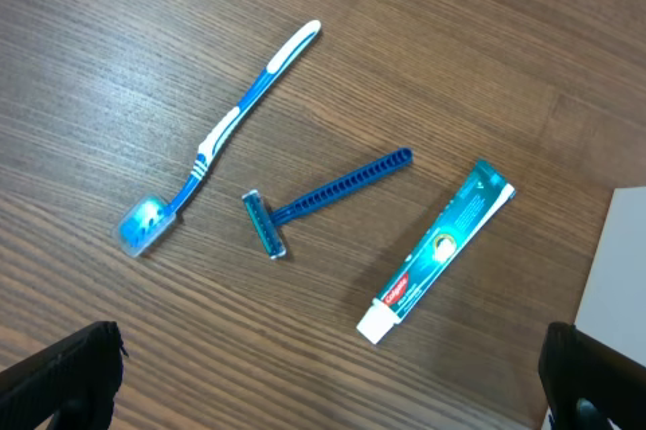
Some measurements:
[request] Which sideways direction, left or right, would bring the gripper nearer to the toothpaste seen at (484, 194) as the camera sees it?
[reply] right
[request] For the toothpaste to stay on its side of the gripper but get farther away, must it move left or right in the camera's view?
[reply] right
